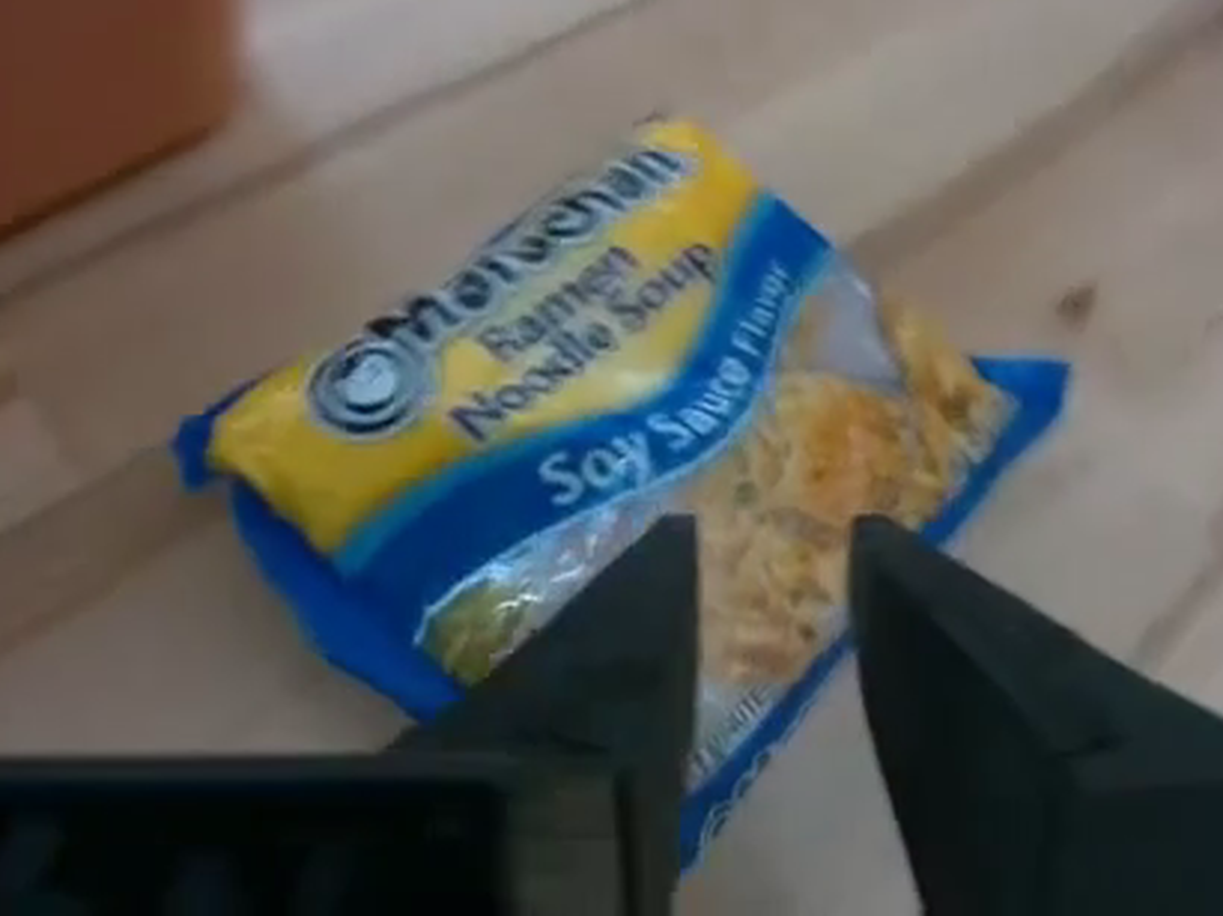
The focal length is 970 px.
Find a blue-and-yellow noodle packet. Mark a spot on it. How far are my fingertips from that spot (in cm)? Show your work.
Where the fingertips would meet: pixel (778, 557), depth ≈ 11.0 cm
Blue-and-yellow noodle packet: pixel (657, 362), depth ≈ 18.8 cm
Ahead = object depth - fingertip depth = 18.8 - 11.0 = 7.8 cm
Right of the fingertips ≈ -1.6 cm
Down from the fingertips ≈ -2.4 cm
Straight-line distance = sqrt(ahead^2 + right^2 + down^2) = sqrt(7.8^2 + (-1.6)^2 + (-2.4)^2) = 8.3 cm
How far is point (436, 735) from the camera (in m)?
0.06
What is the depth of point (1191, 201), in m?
0.28
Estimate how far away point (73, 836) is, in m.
0.04
